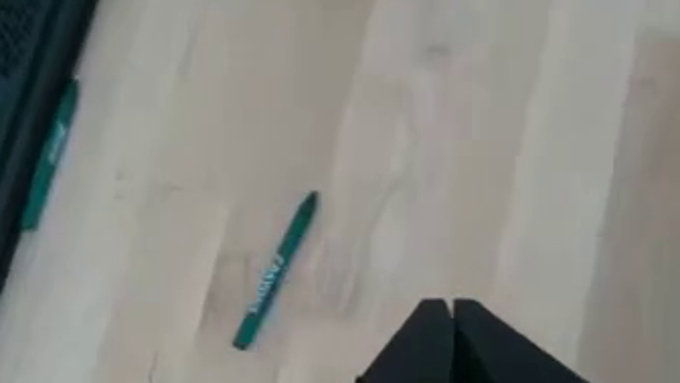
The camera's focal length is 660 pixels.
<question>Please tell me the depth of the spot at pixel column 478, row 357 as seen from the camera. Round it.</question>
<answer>8 centimetres.</answer>
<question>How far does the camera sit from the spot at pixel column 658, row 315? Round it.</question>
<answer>31 centimetres.</answer>
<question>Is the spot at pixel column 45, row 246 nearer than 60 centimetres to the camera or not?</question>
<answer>Yes.</answer>
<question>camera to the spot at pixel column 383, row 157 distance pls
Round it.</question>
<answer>35 centimetres.</answer>
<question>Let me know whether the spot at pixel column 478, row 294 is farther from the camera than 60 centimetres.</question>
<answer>No.</answer>
